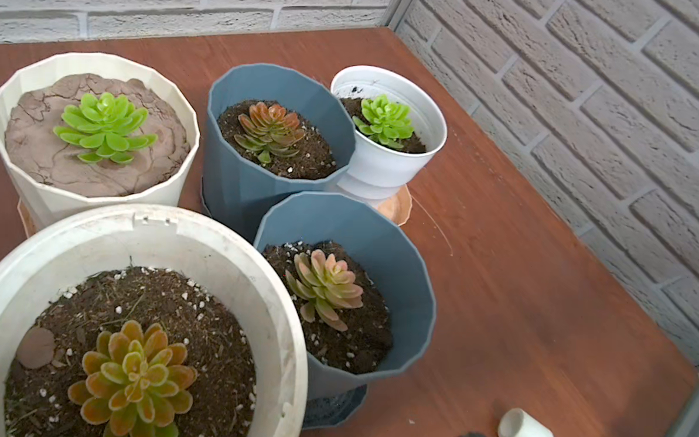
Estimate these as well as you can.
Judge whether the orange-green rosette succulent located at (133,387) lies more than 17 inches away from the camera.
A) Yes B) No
B
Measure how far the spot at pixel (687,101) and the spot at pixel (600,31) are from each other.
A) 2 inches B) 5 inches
B
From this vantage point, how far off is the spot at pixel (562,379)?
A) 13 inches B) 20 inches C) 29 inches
B
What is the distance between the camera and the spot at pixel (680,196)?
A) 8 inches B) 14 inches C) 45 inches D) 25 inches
D
